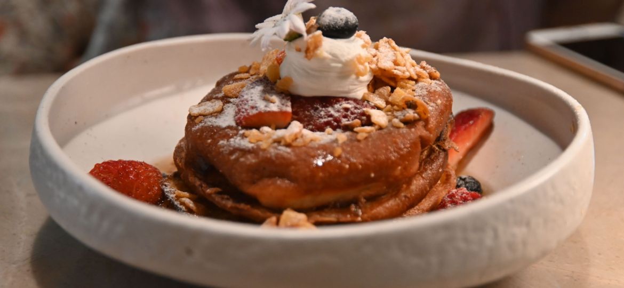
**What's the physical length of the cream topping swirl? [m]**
approx. 0.036 m

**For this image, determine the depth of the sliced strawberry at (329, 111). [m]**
approx. 0.315 m

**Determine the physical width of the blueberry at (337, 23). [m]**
approx. 0.016 m

